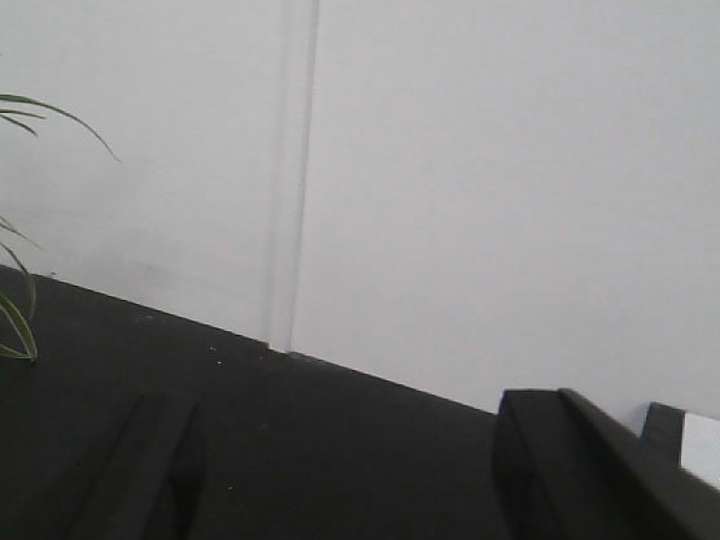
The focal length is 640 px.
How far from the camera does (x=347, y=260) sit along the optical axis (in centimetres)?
78.7

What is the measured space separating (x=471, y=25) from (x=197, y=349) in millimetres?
504

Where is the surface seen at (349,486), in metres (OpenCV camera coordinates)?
(-0.009, 0.197, 0.586)

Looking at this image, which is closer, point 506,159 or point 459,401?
point 506,159

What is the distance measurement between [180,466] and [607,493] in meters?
0.061

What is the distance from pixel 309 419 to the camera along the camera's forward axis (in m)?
0.686

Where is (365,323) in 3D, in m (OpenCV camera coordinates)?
(0.007, 0.067, 0.796)

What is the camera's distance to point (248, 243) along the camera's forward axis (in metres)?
0.837

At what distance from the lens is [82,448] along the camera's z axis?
59.3 cm

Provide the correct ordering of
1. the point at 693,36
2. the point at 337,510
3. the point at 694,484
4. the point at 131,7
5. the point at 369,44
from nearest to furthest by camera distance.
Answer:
1. the point at 694,484
2. the point at 337,510
3. the point at 693,36
4. the point at 369,44
5. the point at 131,7

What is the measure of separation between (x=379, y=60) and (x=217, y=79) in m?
0.217

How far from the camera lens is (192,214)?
2.827 feet

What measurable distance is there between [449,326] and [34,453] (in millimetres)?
446

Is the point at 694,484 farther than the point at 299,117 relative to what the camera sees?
No

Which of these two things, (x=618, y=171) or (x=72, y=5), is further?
(x=72, y=5)

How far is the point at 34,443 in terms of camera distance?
0.589 m

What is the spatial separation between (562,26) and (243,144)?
395 millimetres

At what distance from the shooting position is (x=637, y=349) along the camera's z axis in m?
0.676

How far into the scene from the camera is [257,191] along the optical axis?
0.813 metres

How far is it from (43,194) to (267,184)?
0.391 metres

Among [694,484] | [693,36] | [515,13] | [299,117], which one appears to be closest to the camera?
[694,484]

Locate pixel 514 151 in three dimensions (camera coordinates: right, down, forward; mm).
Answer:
(164, -126, 681)

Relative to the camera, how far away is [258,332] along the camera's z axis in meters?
0.863
